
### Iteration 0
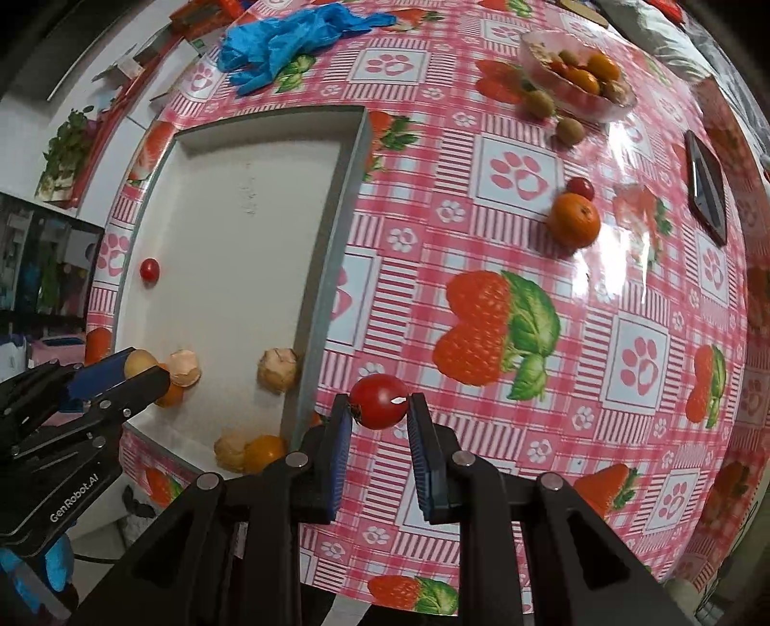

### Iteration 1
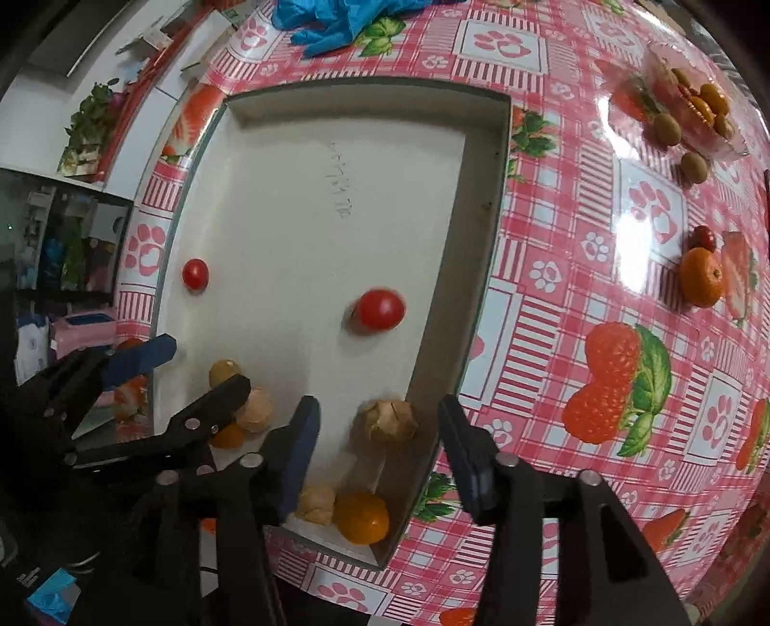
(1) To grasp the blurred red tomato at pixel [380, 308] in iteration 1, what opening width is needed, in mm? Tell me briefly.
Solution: roughly 26mm
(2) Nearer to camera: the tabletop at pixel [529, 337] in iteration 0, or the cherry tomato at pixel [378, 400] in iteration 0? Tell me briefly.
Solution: The cherry tomato sits closer.
